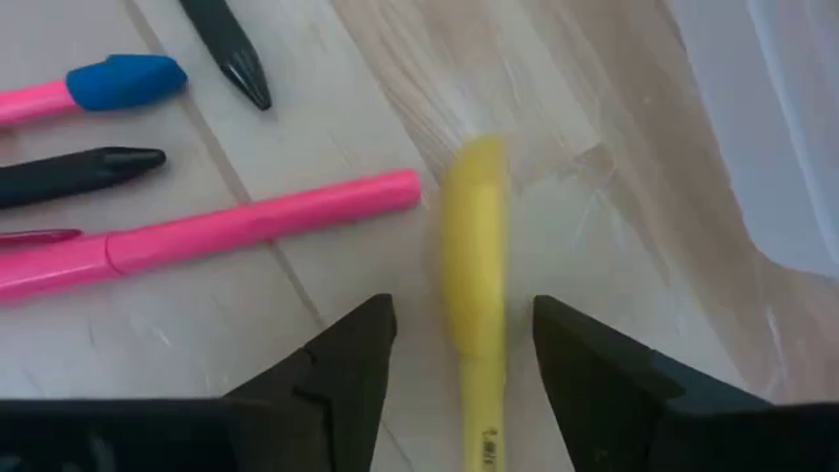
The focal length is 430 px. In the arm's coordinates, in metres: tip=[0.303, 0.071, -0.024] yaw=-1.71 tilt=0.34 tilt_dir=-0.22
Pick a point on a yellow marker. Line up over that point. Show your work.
Yellow marker: at (476, 177)
Spot straight below the gripper: (462, 311)
Offset right in the image ≈ 0.002 m
Offset up in the image ≈ 0.033 m
Image right, in the arm's axes = (cos(yaw), sin(yaw)) = (cos(-1.71), sin(-1.71)) = (-0.139, -0.990)
Image up, in the arm's axes = (-sin(yaw), cos(yaw)) = (0.990, -0.139)
Move = offset right × image right + offset up × image up = 0.002 × (-0.139, -0.990) + 0.033 × (0.990, -0.139) = (0.032, -0.007) m
Goal = tip + move = (0.303, 0.071) + (0.032, -0.007) = (0.335, 0.064) m
Distance to move = √(0.032² + (-0.007)²) = 0.033 m
Already lined up (within 0.02 m)? 0.033 ≥ 0.02, so no
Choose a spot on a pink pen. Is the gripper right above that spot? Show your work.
Pink pen: at (59, 266)
Spot straight below the gripper: (462, 311)
Offset right in the image ≈ -0.091 m
Offset up in the image ≈ 0.013 m
Image right, in the arm's axes = (cos(yaw), sin(yaw)) = (cos(-1.71), sin(-1.71)) = (-0.139, -0.990)
Image up, in the arm's axes = (-sin(yaw), cos(yaw)) = (0.990, -0.139)
Move = offset right × image right + offset up × image up = -0.091 × (-0.139, -0.990) + 0.013 × (0.990, -0.139) = (0.026, 0.088) m
Goal = tip + move = (0.303, 0.071) + (0.026, 0.088) = (0.329, 0.159) m
Distance to move = √(0.026² + 0.088²) = 0.092 m
Lined up (within 0.02 m)? 0.092 ≥ 0.02, so no
